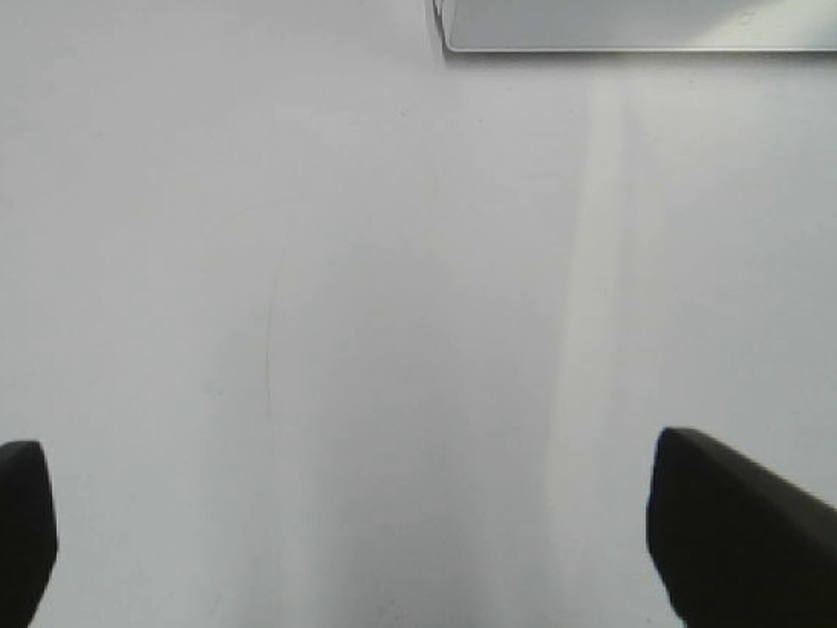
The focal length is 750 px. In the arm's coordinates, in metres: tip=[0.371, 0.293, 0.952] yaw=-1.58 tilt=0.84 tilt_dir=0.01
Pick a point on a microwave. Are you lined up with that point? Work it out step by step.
Microwave: at (625, 9)
Where the gripper would land if lowered vertically: (341, 600)
Offset right in the image ≈ 0.161 m
Offset up in the image ≈ 0.316 m
Image right, in the arm's axes = (cos(yaw), sin(yaw)) = (cos(-1.58), sin(-1.58)) = (-0.009, -1.000)
Image up, in the arm's axes = (-sin(yaw), cos(yaw)) = (1.000, -0.009)
Move = offset right * image right + offset up * image up = 0.161 * (-0.009, -1.000) + 0.316 * (1.000, -0.009) = (0.315, -0.164) m
Goal = tip + move = (0.371, 0.293) + (0.315, -0.164) = (0.686, 0.129) m
Distance to move = sqrt(0.315^2 + (-0.164)^2) = 0.355 m
Lined up (within 0.02 m)? 0.355 >= 0.02, so no
